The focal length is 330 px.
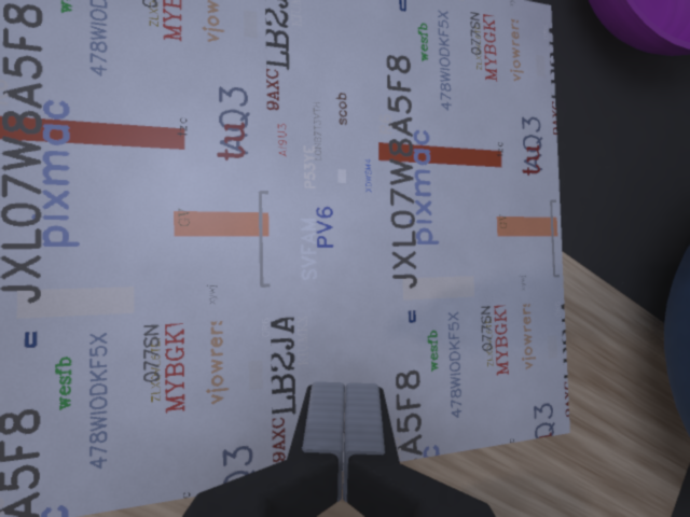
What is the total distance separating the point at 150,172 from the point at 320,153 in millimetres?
64

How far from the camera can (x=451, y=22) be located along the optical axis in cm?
15.2

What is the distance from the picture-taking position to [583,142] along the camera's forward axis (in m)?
0.167

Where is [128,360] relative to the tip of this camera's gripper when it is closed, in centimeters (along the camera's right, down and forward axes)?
(-7.6, -0.8, 2.0)

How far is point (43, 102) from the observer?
0.113m

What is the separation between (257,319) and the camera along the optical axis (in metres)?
0.127

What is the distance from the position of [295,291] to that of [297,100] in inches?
3.02

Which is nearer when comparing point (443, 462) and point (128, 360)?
point (128, 360)

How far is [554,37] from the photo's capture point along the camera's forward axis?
16.6 cm

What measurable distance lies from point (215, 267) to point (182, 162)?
0.041 meters

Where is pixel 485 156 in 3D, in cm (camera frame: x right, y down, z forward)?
(6.5, -4.7, 15.3)

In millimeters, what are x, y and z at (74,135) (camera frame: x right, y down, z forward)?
(-94, -43, 115)

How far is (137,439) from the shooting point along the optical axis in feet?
0.381

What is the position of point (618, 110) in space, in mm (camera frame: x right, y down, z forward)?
(143, -78, 174)

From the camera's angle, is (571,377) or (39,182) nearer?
(39,182)

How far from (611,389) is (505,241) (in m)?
0.095

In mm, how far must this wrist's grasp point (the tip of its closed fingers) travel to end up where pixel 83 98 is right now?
137

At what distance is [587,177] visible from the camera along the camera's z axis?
16.7 cm

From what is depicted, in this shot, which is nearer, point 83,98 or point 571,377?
point 83,98

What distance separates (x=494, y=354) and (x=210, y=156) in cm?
14.7

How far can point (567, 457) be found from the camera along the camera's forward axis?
0.518 ft

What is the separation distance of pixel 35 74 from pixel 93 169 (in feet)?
0.119

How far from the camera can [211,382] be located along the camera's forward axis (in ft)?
0.402

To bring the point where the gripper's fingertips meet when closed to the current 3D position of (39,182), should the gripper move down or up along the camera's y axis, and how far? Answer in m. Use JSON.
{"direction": "up", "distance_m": 0.069}

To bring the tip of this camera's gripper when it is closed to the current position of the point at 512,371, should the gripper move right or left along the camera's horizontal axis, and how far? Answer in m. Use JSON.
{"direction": "right", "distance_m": 0.077}
